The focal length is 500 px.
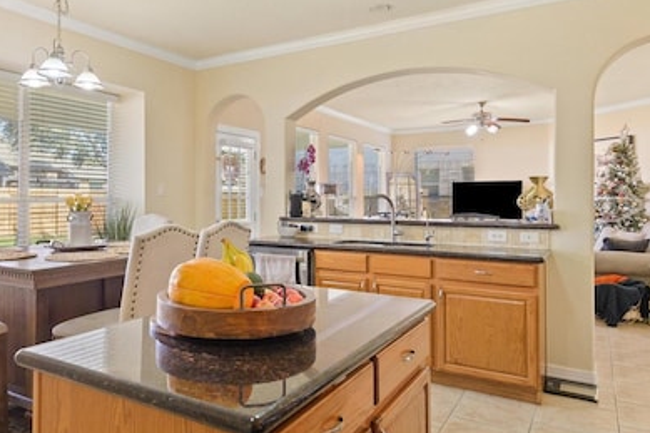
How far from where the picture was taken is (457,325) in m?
3.30

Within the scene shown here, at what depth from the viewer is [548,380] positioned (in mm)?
3471

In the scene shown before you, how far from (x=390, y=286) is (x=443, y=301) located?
1.15 ft

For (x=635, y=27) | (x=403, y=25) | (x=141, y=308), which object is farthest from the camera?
(x=403, y=25)

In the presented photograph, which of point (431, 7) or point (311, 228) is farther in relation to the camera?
point (311, 228)

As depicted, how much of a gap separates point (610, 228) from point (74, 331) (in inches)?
277

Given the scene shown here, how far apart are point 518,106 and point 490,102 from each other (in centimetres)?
62

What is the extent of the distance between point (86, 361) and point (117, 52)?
366 centimetres

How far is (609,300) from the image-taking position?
5128 mm

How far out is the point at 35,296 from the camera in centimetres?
239

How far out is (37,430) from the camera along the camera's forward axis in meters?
1.04

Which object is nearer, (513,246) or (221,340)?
(221,340)

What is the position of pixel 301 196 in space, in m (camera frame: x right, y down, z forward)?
(-0.22, -0.18, 4.43)

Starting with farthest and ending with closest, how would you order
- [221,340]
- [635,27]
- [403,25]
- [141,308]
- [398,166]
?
[398,166] → [403,25] → [635,27] → [141,308] → [221,340]

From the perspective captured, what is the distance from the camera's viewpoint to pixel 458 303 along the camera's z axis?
3.29m

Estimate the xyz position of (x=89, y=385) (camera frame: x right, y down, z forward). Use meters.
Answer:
(-0.46, 0.33, 0.94)

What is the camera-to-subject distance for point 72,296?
2.80 metres

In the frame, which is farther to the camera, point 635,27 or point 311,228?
point 311,228

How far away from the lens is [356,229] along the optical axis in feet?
13.7

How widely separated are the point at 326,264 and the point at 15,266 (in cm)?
204

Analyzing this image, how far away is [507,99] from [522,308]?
4871 mm

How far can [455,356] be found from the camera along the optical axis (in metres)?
3.32

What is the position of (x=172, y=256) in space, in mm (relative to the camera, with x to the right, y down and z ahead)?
(-768, 199, 2460)
